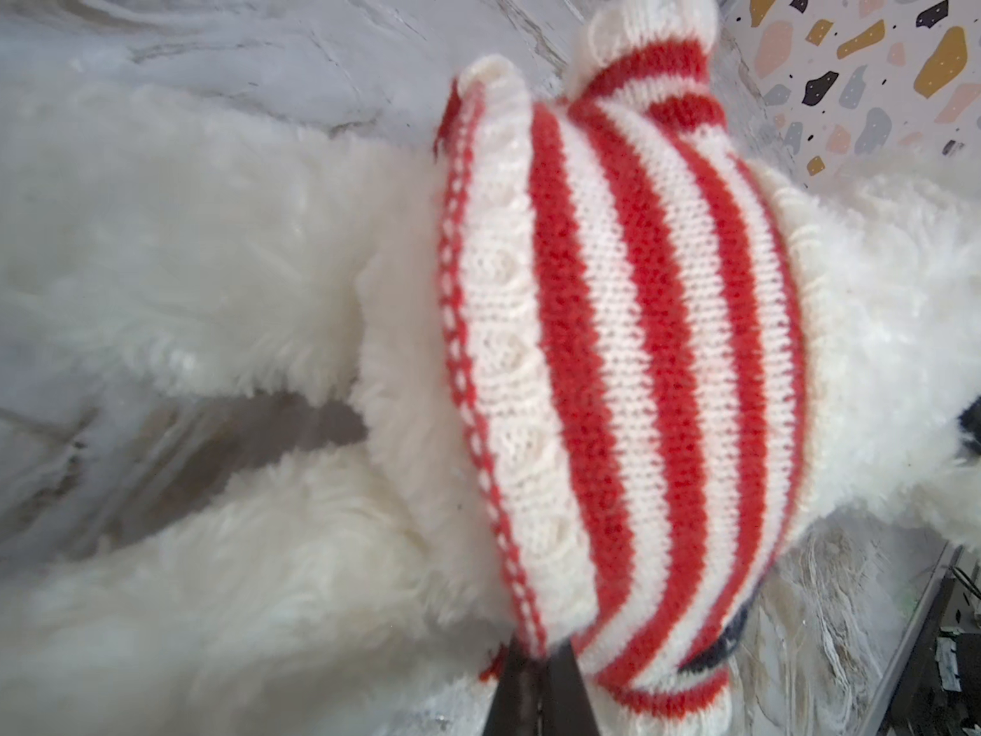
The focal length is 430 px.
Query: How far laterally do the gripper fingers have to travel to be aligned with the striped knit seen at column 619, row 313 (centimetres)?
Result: Right 1.4 cm
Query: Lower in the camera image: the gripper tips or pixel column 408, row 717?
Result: Pixel column 408, row 717
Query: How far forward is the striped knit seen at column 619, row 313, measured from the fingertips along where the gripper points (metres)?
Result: ~0.007 m
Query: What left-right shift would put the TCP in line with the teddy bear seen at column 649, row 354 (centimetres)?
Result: Right 2.0 cm
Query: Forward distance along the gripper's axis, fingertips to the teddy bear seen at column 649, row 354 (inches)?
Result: ~0.2 in
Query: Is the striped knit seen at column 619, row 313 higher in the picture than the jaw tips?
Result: Yes
